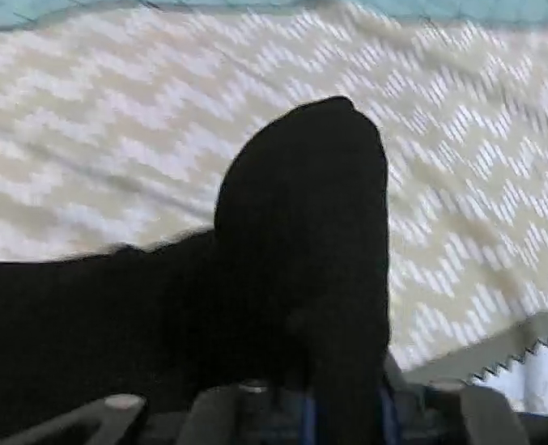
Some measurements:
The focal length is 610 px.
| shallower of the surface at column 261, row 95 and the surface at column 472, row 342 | The surface at column 472, row 342. |
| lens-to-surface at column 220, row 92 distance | 355 mm. |
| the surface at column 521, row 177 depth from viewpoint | 393 mm. |
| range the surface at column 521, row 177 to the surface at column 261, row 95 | 188 mm. |
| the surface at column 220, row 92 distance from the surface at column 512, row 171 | 206 mm. |
